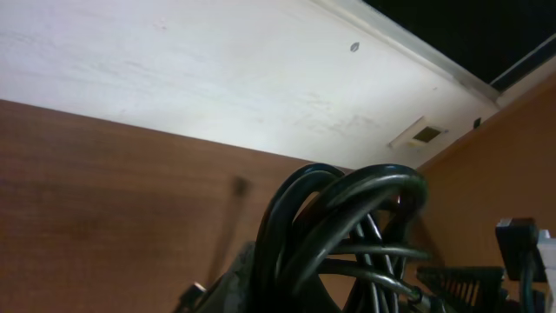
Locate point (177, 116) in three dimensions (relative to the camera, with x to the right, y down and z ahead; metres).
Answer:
(-0.205, -0.083, 0.573)

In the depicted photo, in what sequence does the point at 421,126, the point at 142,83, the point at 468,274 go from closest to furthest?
the point at 468,274
the point at 142,83
the point at 421,126

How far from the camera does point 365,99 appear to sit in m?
0.652

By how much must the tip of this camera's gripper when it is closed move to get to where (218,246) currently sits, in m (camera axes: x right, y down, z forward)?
(-0.108, 0.128, 0.415)

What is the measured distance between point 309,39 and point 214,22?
0.167 metres

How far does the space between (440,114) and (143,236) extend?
0.765 m

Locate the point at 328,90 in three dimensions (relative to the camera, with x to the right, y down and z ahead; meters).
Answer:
(0.108, -0.142, 0.607)

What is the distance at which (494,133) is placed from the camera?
819mm

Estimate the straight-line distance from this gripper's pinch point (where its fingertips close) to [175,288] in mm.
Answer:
409

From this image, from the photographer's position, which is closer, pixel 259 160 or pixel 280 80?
pixel 280 80

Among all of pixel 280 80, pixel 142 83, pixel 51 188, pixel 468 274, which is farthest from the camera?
pixel 280 80

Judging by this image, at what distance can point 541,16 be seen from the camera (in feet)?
2.268

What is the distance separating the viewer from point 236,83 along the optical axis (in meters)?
0.539

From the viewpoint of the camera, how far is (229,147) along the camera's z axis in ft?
2.206

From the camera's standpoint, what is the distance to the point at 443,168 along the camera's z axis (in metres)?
0.924

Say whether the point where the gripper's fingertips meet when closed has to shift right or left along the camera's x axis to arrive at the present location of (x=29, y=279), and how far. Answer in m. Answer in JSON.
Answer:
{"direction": "left", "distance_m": 0.312}

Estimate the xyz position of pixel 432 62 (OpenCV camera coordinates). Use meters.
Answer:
(0.341, -0.210, 0.621)

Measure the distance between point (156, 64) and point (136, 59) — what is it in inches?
1.21

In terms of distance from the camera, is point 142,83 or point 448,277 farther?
point 142,83

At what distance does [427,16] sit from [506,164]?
0.486 meters

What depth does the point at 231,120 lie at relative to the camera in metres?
0.614

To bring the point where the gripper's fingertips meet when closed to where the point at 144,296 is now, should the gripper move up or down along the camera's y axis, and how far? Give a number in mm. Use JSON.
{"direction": "down", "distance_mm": 168}

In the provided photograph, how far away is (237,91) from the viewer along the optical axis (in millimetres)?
557

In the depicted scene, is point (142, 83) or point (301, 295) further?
point (142, 83)

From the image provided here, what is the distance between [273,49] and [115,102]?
0.305 metres

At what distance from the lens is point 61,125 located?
1.601ft

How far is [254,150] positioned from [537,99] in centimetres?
77.1
